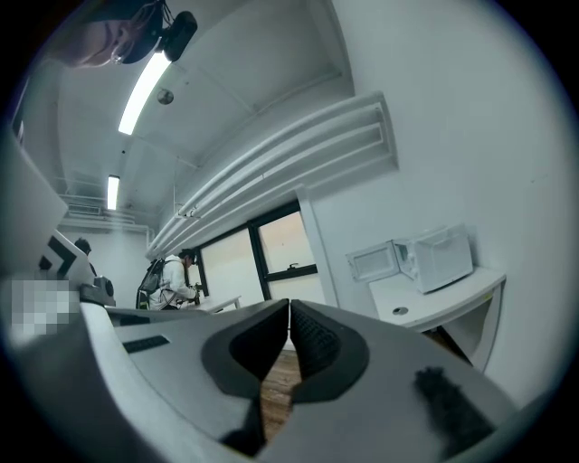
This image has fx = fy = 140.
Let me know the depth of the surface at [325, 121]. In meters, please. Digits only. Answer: 0.87
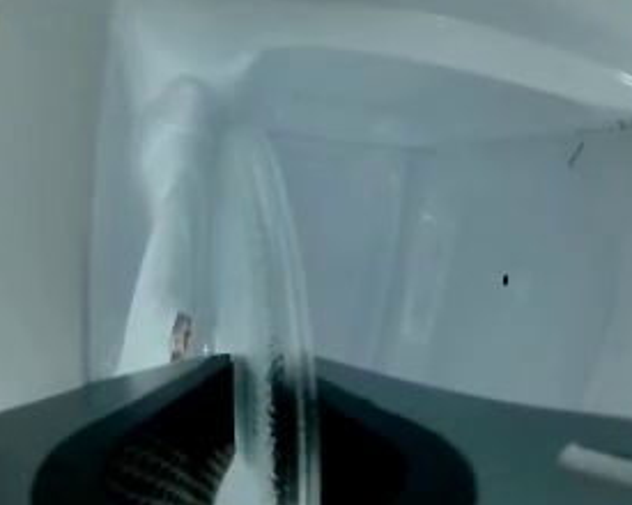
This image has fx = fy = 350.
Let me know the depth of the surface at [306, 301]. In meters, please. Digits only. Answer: 0.33
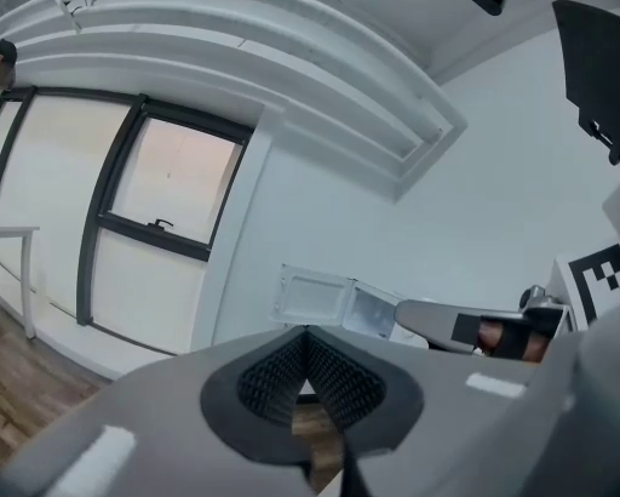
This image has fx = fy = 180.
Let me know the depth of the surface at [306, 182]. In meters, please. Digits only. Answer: 0.98
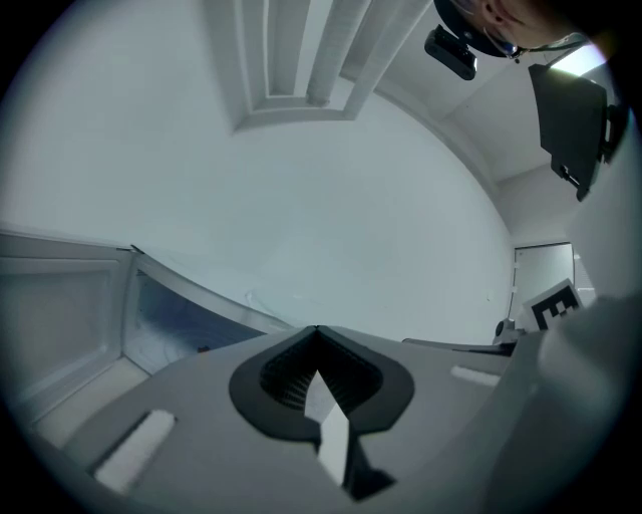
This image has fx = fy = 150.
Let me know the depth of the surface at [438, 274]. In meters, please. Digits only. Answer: 0.76
